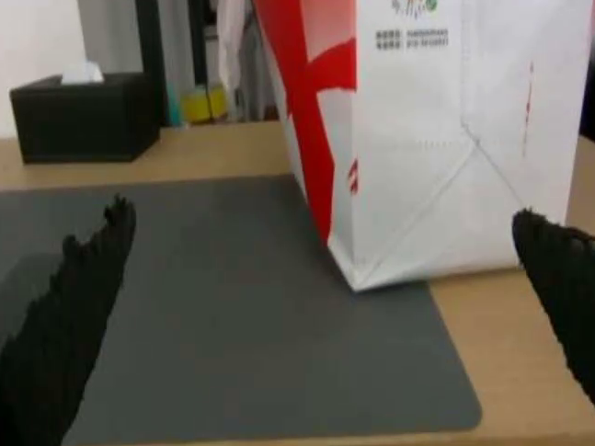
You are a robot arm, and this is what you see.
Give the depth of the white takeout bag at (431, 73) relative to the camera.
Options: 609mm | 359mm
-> 359mm
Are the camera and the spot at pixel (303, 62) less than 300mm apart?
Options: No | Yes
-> No
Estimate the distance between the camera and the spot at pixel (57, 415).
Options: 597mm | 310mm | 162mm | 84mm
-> 84mm
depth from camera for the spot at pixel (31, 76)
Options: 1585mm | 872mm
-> 872mm
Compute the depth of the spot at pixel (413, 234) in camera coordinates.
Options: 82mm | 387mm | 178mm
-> 387mm
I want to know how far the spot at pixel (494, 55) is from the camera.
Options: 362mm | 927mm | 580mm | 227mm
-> 362mm
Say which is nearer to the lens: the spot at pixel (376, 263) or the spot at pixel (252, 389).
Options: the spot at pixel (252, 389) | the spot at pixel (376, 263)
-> the spot at pixel (252, 389)
